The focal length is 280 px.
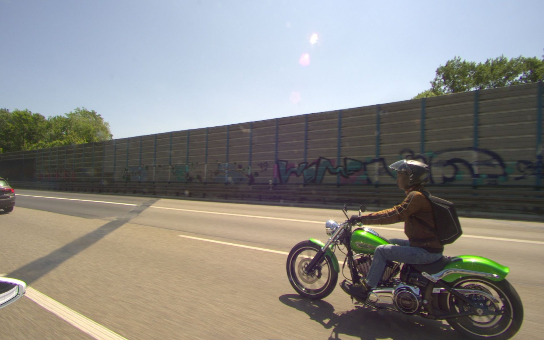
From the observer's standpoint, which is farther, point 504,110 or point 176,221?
point 504,110

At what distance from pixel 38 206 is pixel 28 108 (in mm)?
56078

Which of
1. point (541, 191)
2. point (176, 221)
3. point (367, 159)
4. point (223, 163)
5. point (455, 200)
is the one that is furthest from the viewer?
point (223, 163)

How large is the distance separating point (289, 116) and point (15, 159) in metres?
44.3

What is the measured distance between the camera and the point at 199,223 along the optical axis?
8.82m

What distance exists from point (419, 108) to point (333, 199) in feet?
19.5

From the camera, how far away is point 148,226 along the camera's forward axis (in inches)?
325

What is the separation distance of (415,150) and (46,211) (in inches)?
632

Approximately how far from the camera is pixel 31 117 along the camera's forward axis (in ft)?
173

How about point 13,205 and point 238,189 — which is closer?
point 13,205

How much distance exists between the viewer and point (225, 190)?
17.6 meters

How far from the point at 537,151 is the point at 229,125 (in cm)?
1604

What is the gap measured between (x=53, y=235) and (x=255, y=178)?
12082 mm

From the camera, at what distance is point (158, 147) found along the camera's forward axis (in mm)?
23507

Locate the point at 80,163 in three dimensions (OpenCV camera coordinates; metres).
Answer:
(-20.98, -1.23, 30.37)

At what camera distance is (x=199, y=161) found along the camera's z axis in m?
20.9

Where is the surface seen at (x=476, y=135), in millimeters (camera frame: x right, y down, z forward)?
(8737, -1646, 11877)

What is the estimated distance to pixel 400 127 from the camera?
13488 mm

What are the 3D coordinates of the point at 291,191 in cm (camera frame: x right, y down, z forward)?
(104, 86, 1489)

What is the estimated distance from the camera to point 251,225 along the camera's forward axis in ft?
28.2

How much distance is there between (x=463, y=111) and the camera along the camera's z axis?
12183mm

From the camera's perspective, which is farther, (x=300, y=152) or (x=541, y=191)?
(x=300, y=152)

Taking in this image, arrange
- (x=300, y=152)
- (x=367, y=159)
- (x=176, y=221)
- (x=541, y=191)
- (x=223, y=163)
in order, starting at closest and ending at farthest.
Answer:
(x=176, y=221) < (x=541, y=191) < (x=367, y=159) < (x=300, y=152) < (x=223, y=163)
